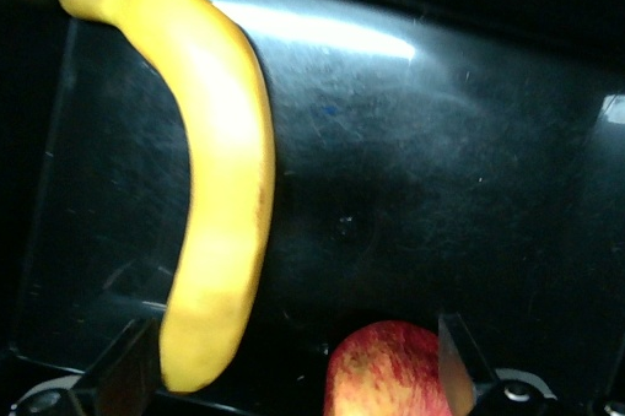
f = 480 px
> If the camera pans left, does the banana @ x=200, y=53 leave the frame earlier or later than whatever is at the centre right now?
later
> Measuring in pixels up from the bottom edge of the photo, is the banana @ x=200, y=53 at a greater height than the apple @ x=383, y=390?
yes
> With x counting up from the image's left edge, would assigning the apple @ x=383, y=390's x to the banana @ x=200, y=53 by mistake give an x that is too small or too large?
too large
